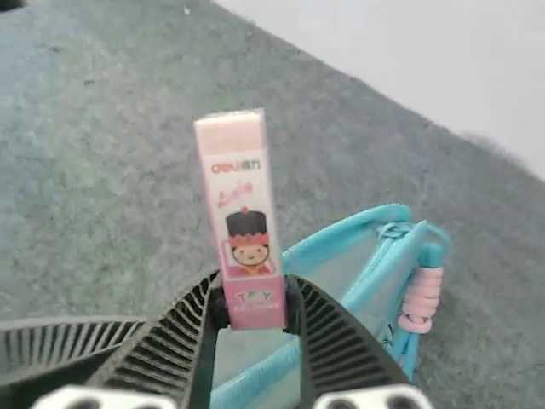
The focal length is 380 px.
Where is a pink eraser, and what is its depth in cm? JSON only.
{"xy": [232, 138], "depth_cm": 10.2}
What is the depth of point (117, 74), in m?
0.402
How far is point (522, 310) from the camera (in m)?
0.265
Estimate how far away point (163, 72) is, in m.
0.417
